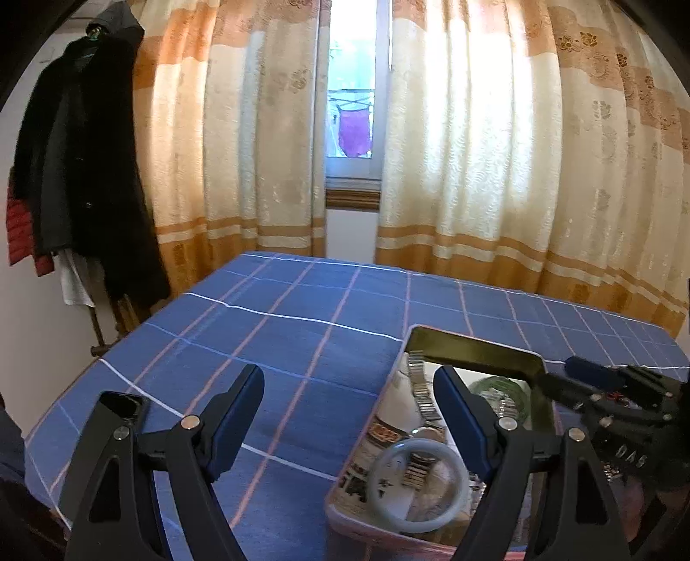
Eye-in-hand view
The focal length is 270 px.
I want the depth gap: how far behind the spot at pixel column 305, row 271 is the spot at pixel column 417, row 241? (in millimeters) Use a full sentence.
In this image, the spot at pixel column 417, row 241 is behind the spot at pixel column 305, row 271 by roughly 327 millimeters.
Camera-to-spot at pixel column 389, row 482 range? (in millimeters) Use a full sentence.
The spot at pixel column 389, row 482 appears at a camera distance of 155 millimeters.
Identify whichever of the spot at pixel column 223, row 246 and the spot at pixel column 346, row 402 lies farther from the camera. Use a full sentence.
Of the spot at pixel column 223, row 246 and the spot at pixel column 346, row 402, the more remote from the camera is the spot at pixel column 223, row 246.
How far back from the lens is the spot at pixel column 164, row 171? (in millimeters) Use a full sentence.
The spot at pixel column 164, row 171 is at a depth of 698 millimeters.
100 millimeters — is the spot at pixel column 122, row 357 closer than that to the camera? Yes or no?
no
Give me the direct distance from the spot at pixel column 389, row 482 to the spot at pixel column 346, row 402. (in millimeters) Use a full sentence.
The spot at pixel column 389, row 482 and the spot at pixel column 346, row 402 sit about 84 millimeters from each other.
